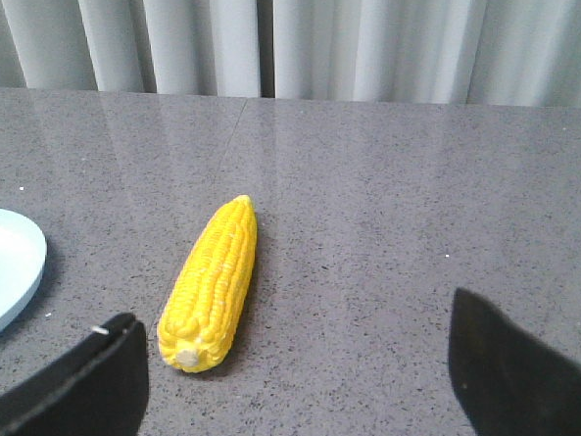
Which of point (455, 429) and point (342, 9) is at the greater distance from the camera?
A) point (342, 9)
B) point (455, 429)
A) point (342, 9)
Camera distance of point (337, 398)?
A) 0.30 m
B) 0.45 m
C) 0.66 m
A) 0.30 m
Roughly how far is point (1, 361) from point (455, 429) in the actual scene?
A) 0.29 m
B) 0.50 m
A) 0.29 m
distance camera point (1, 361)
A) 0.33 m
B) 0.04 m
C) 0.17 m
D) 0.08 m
A) 0.33 m
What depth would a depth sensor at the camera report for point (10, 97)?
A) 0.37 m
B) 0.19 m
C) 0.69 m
C) 0.69 m
